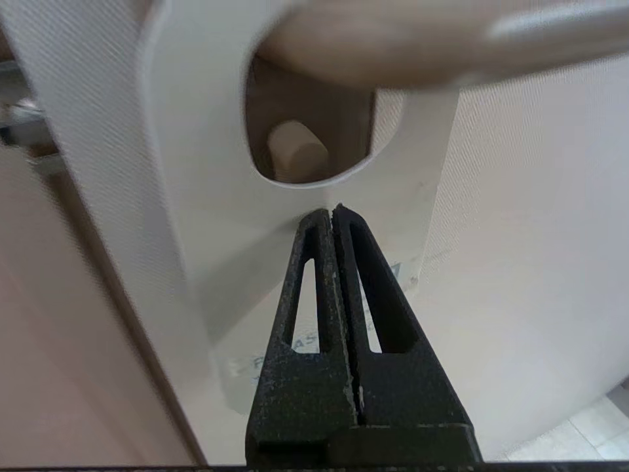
1. Need the farther of pixel (107, 311) and pixel (117, 432) from the camera.
pixel (117, 432)
2. Is it pixel (320, 100) or pixel (129, 223) that's closer to the camera?
pixel (320, 100)
3. From the camera, how far is pixel (122, 179)?
15.6 centimetres
4. Need depth of pixel (2, 386) from the camera.
27.9 centimetres
5. Camera distance of pixel (628, 373)?
101.0 centimetres
6. So how far is pixel (117, 432) from pixel (129, 223)?
28.1 centimetres
